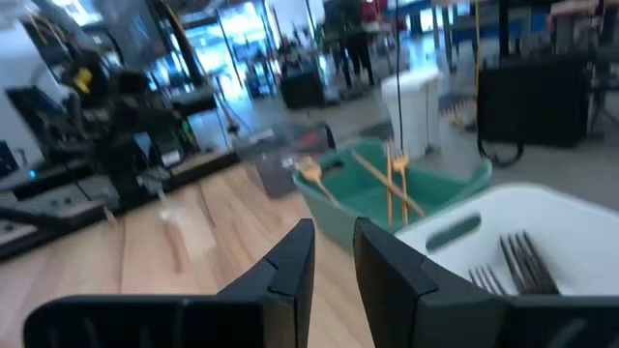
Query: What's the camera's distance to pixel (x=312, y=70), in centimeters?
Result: 482.7 cm or so.
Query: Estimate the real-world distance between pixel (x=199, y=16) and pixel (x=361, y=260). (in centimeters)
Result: roughly 593.3 cm
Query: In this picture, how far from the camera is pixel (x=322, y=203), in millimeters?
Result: Roughly 348 mm.
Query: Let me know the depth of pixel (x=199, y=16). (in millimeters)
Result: Somewhere near 5110 mm.
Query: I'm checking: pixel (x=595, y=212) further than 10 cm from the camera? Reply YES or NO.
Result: YES
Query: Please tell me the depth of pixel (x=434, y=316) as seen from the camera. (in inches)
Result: About 2.2 in.
